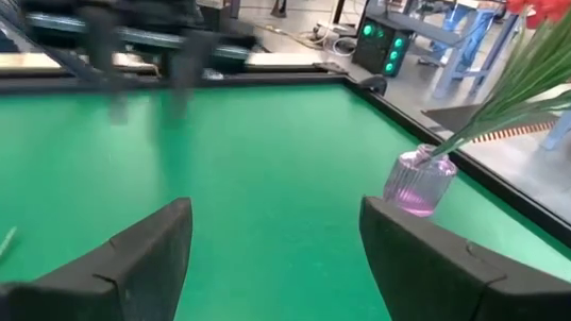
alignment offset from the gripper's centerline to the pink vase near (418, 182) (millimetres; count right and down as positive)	+184, +109
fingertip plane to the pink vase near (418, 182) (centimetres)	25.6
